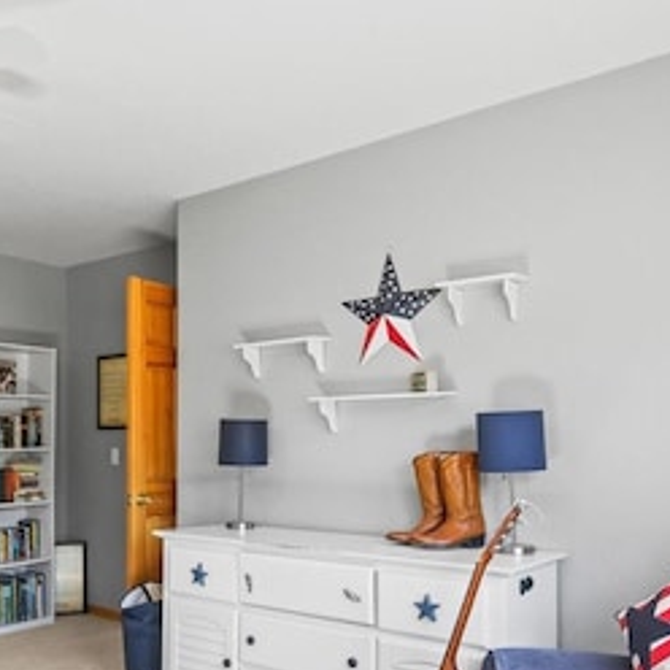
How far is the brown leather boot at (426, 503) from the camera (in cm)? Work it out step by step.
Endpoints: (438, 452), (407, 544)
Physical size ~ 37.3 cm
Size in the image = sqrt((438 - 407)**2 + (544 - 452)**2) = 97 px
Focal length ~ 780 px
Depth = focal length * physical size / size in the image = 780 * 37.3 / 97 = 299.9 cm
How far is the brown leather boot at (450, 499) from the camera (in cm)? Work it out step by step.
Endpoints: (450, 451), (450, 547)
Physical size ~ 35.8 cm
Size in the image = 547 - 451 = 96 px
Depth = focal length * physical size / size in the image = 780 * 35.8 / 96 = 290.9 cm
